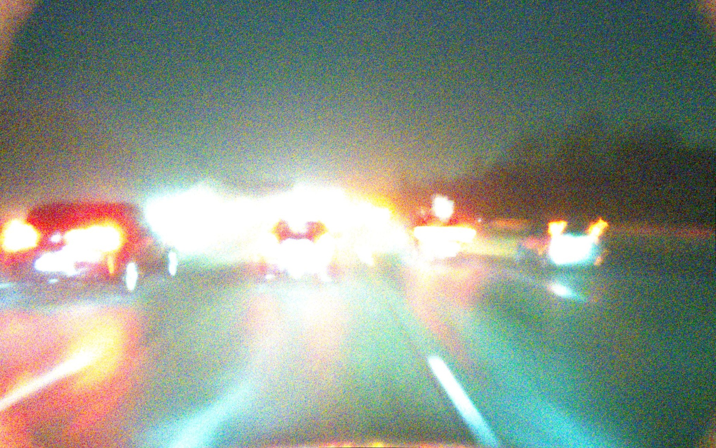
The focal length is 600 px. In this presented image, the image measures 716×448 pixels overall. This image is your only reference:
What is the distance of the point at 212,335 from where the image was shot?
7348 mm

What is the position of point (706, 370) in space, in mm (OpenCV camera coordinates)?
(3386, 1415, 5956)

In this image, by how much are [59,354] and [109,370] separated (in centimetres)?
96

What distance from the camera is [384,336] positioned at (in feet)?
24.1

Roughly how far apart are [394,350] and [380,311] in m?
2.52

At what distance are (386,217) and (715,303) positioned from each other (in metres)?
57.7

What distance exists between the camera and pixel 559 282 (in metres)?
13.0

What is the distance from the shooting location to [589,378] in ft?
18.5

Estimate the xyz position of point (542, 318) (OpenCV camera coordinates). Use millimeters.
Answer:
(2612, 1367, 8826)

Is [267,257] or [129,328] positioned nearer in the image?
[129,328]

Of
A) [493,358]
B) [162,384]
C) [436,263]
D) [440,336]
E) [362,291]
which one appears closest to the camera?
[162,384]

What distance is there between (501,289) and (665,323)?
3928 mm

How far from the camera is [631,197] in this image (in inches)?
1802

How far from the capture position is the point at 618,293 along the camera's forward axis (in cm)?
1153

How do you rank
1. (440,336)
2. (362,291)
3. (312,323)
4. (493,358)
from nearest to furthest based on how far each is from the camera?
(493,358), (440,336), (312,323), (362,291)

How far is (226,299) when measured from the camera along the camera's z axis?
401 inches

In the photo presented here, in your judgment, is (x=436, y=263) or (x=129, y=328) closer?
(x=129, y=328)

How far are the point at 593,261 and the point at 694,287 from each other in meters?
3.48

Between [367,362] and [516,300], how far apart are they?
5066 millimetres

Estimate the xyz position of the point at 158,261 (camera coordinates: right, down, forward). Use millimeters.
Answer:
(-4197, 809, 12289)

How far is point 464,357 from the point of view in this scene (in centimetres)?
632

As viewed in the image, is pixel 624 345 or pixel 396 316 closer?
pixel 624 345

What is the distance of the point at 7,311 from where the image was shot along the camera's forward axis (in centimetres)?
854
